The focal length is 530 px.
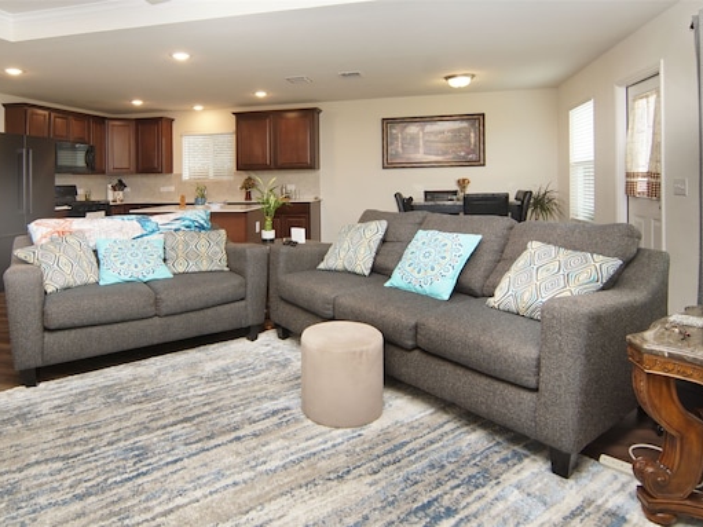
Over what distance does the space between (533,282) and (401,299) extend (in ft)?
2.31

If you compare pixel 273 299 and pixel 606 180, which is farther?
pixel 606 180

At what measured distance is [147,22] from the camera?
3.95 meters

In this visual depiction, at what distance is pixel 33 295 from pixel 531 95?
6522mm

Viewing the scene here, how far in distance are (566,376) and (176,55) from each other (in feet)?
14.5

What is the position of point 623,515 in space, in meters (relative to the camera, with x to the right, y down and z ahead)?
(0.91, 0.84, 1.84)

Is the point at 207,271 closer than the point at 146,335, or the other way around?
the point at 146,335

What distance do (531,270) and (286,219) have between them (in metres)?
5.25

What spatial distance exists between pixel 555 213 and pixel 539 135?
108cm

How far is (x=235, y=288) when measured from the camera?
3.74m

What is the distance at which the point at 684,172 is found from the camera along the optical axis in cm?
378

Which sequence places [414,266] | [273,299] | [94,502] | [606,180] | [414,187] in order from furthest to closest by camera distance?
1. [414,187]
2. [606,180]
3. [273,299]
4. [414,266]
5. [94,502]

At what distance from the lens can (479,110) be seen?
7.41m

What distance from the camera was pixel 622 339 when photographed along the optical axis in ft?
7.04

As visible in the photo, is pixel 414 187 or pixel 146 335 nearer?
pixel 146 335

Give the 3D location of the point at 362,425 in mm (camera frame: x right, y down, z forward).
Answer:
(49, 757, 2478)

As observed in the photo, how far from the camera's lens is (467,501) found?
1893 mm

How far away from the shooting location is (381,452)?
2.24 meters

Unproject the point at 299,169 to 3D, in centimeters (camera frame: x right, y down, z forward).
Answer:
(-80, -141, 796)

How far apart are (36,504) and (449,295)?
2.14 metres

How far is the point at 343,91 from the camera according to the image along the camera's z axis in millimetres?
6996

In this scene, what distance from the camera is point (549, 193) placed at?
7248 mm

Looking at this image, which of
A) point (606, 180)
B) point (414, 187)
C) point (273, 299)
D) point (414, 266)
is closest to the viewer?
point (414, 266)
